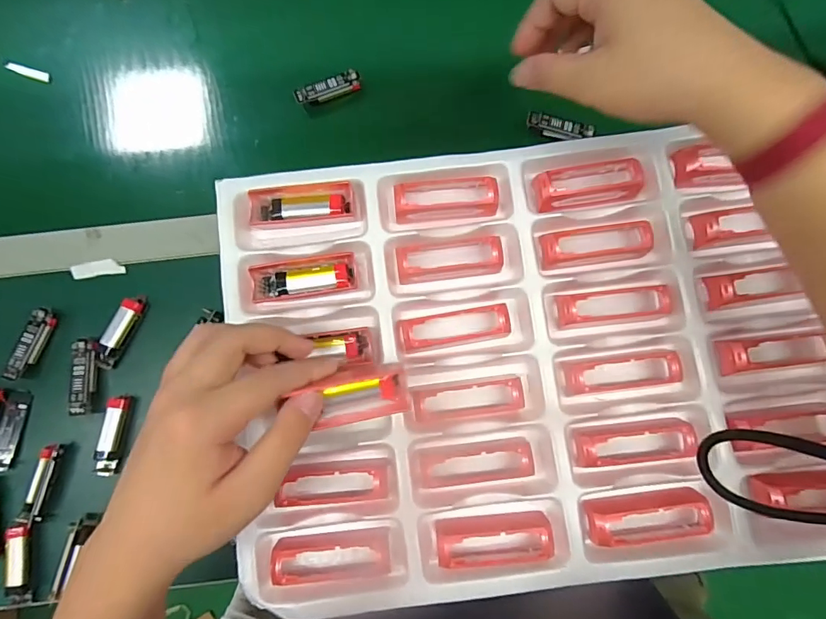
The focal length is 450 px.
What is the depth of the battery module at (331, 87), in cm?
46.7
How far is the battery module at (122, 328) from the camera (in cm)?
42.3
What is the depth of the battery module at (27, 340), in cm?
42.0
